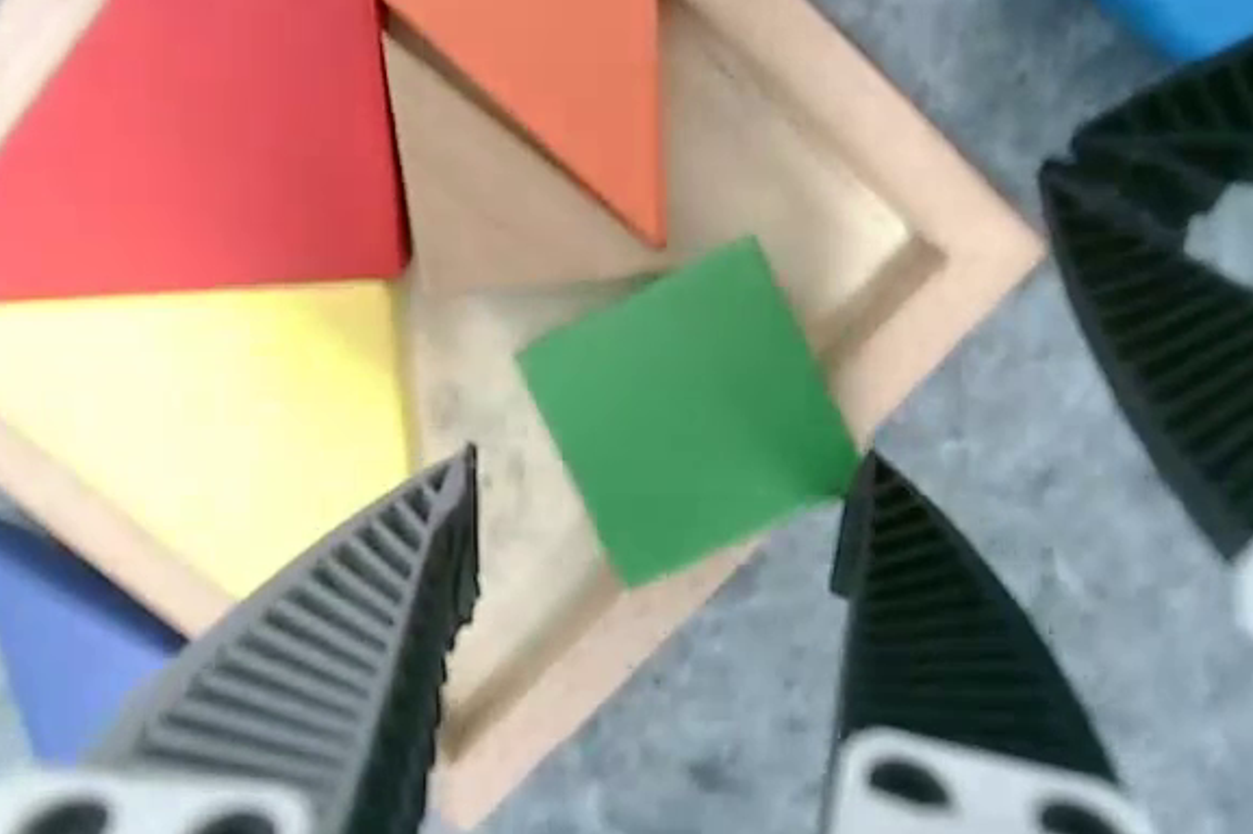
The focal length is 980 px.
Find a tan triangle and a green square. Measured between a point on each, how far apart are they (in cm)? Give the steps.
Tan triangle: at (498, 218), depth ~ 13.0 cm
Green square: at (695, 424), depth ~ 12.9 cm
Offset across the image ~ 3.8 cm
Depth offset = 13.0 - 12.9 = 0.1 cm
Total distance = sqrt(offset across the image**2 + depth offset**2) = sqrt(3.8**2 + 0.1**2) = 3.8 cm
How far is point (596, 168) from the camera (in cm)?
12.6
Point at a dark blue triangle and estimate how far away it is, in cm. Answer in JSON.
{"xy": [79, 646], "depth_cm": 14.7}
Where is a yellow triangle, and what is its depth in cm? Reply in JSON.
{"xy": [233, 418], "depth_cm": 13.7}
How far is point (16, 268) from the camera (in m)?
0.131
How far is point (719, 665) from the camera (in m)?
0.160
